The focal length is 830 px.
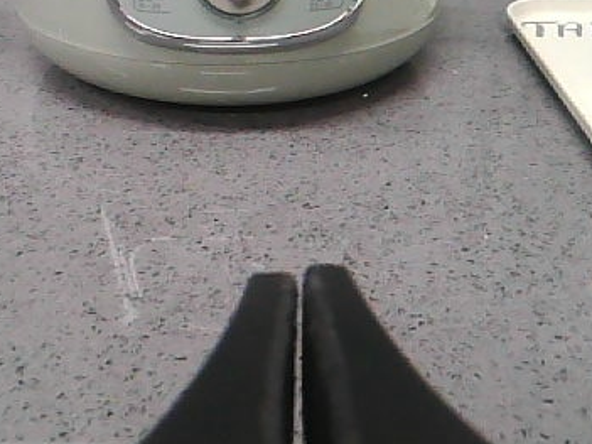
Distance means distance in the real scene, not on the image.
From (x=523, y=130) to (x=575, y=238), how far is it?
0.313 ft

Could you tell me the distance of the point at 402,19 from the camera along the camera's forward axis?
1.371 ft

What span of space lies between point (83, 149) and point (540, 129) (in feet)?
0.740

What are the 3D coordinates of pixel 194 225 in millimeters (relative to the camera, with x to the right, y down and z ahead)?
(-41, 1, 340)

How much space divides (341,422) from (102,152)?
32.7cm

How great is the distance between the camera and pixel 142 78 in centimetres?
39.7

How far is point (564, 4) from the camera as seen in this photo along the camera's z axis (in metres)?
0.563

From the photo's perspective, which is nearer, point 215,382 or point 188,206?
point 215,382

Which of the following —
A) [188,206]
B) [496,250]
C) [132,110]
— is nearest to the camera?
[496,250]

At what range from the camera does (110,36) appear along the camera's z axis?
1.271ft

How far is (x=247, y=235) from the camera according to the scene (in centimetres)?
33.4

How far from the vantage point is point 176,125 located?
416 millimetres

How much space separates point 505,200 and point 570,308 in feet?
0.236

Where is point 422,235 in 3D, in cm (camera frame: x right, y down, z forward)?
(5.0, 0.5, 33.7)

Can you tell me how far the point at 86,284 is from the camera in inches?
12.10

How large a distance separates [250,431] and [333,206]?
277mm

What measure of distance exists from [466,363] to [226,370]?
0.653 ft

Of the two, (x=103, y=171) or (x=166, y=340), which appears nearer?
(x=166, y=340)

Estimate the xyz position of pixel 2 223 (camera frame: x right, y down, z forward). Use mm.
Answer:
(-118, 0, 340)

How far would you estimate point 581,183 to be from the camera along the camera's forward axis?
0.374 m

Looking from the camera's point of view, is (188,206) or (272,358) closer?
(272,358)

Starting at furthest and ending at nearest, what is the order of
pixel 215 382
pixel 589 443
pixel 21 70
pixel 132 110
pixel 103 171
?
1. pixel 21 70
2. pixel 132 110
3. pixel 103 171
4. pixel 589 443
5. pixel 215 382

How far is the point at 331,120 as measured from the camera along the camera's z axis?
42.3cm
